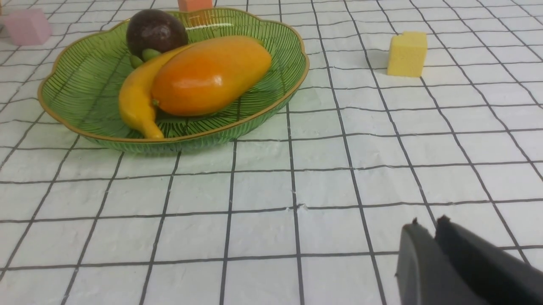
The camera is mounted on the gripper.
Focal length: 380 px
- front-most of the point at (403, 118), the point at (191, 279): point at (191, 279)
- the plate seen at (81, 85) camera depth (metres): 0.393
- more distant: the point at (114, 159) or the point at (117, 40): point at (117, 40)
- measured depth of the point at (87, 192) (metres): 0.300
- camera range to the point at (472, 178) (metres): 0.301
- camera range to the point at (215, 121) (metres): 0.363
